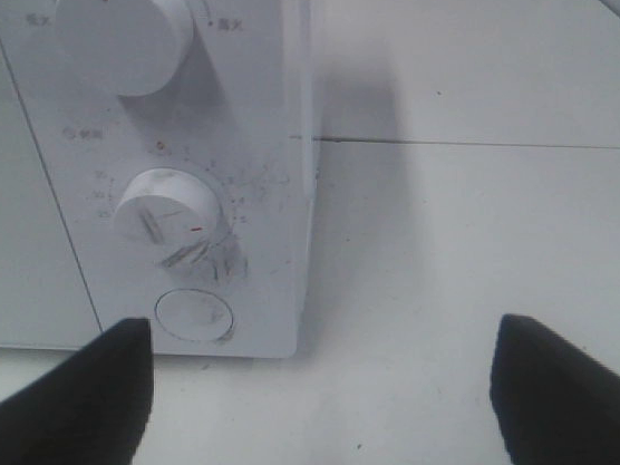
Check whether the round button at <195, 315> lies at a greater depth than the surface at <13, 398>. -> Yes.
what depth is the surface at <455, 344> at
[inches] -> Roughly 12.2 in.
Determine whether the surface at <539, 223> is positioned at a distance of less than 7 in from the camera. -> No.
quick check: the surface at <221, 350> or the surface at <519, 424> closer to cam? -> The surface at <519, 424>.
Could you work out the distance between the surface at <321, 417> and the round button at <195, 315> (inches)? -> Roughly 3.1 in.
